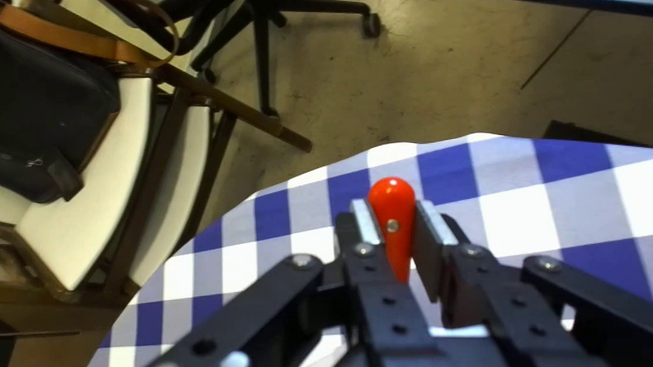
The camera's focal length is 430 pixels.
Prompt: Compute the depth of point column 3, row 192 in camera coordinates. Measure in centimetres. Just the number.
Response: 105.3

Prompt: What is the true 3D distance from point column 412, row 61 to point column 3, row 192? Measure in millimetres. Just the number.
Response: 1135

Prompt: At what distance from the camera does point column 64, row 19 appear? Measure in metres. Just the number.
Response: 0.829

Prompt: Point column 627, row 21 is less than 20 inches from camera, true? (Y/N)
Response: N

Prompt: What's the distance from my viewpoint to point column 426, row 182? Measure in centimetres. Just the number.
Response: 34.6

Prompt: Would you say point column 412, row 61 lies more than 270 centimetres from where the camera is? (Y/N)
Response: N

